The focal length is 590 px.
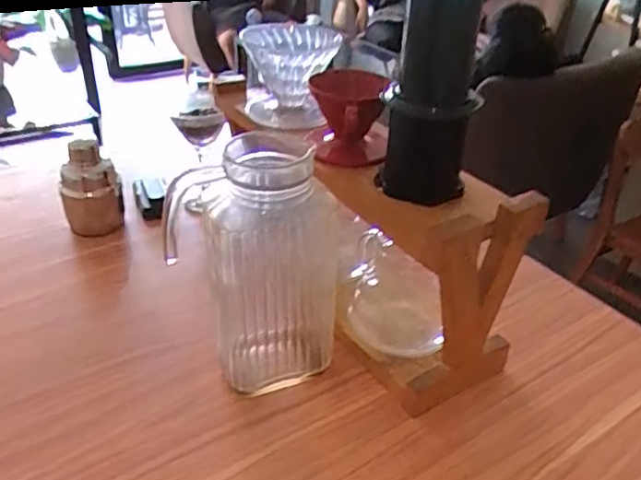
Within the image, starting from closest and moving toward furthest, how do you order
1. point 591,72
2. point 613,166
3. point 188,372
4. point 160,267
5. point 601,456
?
point 601,456 < point 188,372 < point 160,267 < point 591,72 < point 613,166

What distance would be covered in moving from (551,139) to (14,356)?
5.110ft

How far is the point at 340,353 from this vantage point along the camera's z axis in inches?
25.05

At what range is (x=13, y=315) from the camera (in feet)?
2.276

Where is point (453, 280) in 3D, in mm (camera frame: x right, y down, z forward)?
(114, 35, 506)

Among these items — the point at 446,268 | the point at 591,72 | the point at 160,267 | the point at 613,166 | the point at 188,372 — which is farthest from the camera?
the point at 613,166

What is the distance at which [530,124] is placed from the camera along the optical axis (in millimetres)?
1652

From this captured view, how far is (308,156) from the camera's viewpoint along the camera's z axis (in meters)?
0.482

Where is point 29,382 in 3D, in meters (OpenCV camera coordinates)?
(-0.298, 0.147, 0.607)

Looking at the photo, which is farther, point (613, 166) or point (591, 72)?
point (613, 166)

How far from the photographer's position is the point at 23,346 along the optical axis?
64.6 cm

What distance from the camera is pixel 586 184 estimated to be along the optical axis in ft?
6.467

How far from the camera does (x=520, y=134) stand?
5.408 feet

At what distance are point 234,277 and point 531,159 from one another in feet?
4.776

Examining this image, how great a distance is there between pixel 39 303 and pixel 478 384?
20.29 inches

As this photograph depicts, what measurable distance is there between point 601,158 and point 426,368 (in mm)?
1613

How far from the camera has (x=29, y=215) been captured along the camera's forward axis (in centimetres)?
84.8

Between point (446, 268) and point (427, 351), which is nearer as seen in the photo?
point (446, 268)

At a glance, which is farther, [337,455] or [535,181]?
[535,181]

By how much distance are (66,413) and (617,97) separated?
1776mm

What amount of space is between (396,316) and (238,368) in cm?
17.6

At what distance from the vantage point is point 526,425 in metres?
0.571

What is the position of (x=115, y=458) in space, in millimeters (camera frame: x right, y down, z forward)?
(-184, 196, 530)
